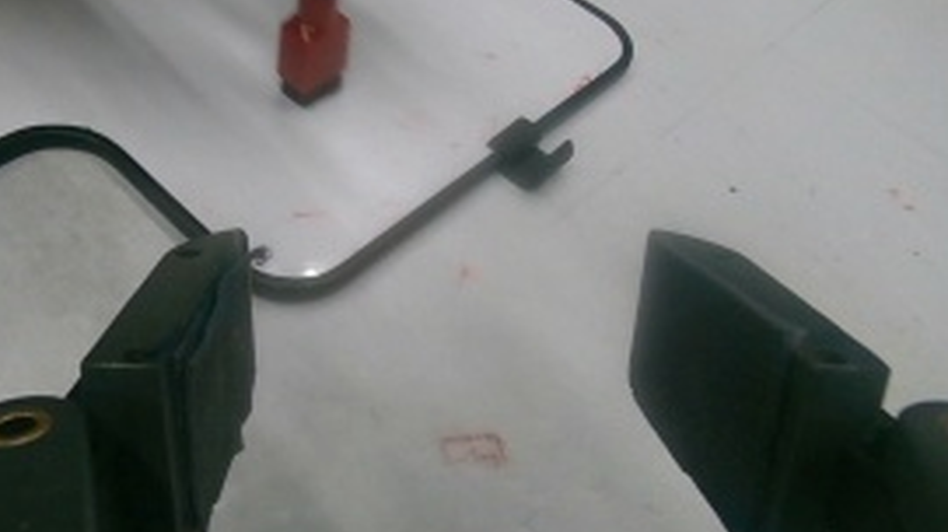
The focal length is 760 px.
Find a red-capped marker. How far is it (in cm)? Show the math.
Location: (316, 29)
Endpoints: (280, 41), (346, 48)
Size in the image = √((346 - 280)² + (48 - 41)²) = 66 px
Real size ≈ 1.7 cm
Distance from the camera = focal length · real size / size in the image = 760 · 1.7 / 66 = 19.6 cm
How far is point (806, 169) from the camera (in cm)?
23.2
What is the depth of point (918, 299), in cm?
20.8
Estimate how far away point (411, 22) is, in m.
0.238
